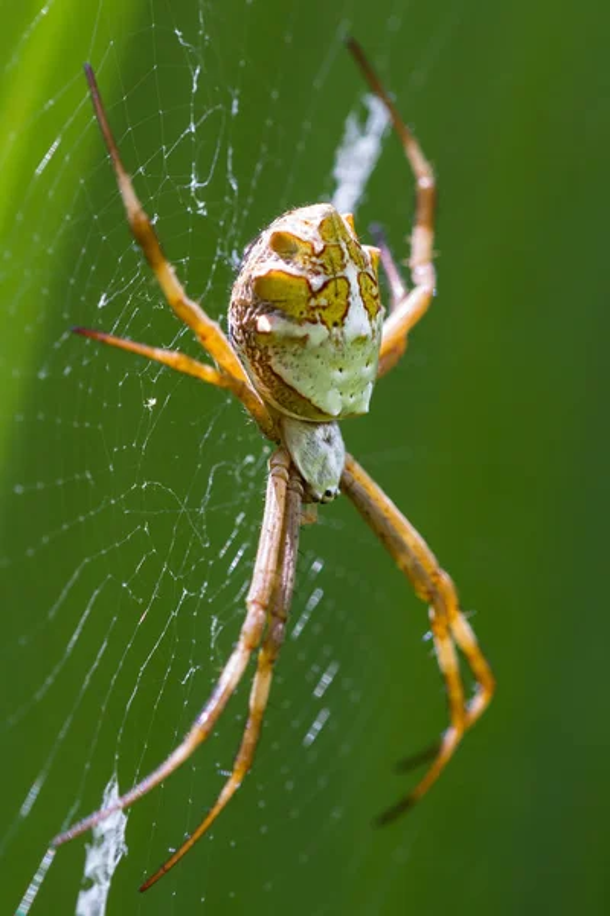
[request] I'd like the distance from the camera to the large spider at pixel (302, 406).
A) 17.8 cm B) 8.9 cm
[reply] B)
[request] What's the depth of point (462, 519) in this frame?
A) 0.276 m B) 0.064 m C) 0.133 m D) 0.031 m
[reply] C)
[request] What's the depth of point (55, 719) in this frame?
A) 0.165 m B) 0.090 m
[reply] B)
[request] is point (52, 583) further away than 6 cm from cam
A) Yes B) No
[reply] A)
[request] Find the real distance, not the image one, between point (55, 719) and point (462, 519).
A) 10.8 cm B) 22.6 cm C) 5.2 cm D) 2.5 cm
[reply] C)
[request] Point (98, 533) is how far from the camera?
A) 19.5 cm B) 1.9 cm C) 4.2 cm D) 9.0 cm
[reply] D)
